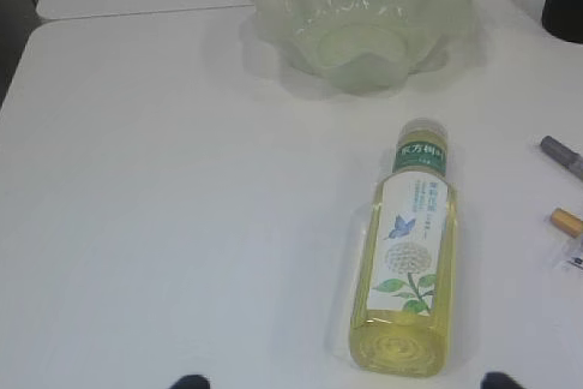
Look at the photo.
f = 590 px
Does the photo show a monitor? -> no
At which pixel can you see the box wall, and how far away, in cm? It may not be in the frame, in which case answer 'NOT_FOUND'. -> NOT_FOUND
Is the bottle more than 9 centimeters wide, edge to edge? It may not be in the frame, in which case answer 'NOT_FOUND'. -> no
